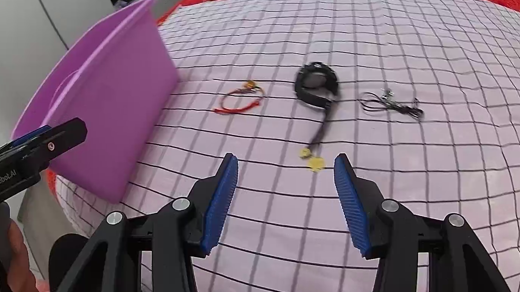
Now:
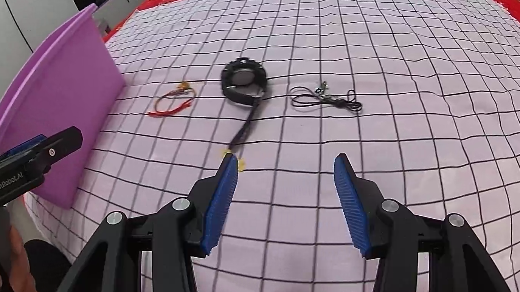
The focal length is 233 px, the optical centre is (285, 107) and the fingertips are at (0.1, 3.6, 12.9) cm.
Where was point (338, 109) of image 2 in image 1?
[402, 115]
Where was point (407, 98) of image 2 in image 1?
[458, 108]
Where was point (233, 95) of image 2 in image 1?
[306, 96]
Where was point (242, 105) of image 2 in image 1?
[315, 106]
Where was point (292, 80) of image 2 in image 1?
[360, 85]
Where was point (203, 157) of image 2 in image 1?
[280, 155]
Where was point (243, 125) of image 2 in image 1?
[320, 126]
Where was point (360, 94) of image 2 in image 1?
[421, 102]
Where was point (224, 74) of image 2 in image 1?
[299, 76]
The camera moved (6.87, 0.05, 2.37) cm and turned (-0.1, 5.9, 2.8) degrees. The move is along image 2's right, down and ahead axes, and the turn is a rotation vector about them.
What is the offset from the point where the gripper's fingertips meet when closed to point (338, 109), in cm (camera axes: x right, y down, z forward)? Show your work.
In image 1: (402, 115)
Lens distortion: too large to triangulate
Depth: about 29.5 cm
Right of the camera = (x - centre x) * depth / focal length = (338 - 285) * 29.5 / 233 = 6.7 cm
Down from the camera = (y - centre y) * depth / focal length = (109 - 107) * 29.5 / 233 = 0.3 cm
Offset = (right, down, depth) - fingertips = (6.7, 0.3, 29.5) - (0.1, 3.6, 12.9) = (6.6, -3.3, 16.6) cm
Would the fingertips close on that exact spot? no
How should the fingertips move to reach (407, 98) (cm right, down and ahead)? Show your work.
In image 1: (458, 108)
Lens distortion: too large to triangulate
Depth: about 28.8 cm
Right of the camera: about 16.6 cm
Down from the camera: about -1.2 cm
Offset = (right, down, depth) - fingertips = (16.6, -1.2, 28.8) - (0.1, 3.6, 12.9) = (16.5, -4.8, 15.9) cm
Would the fingertips close on that exact spot? no
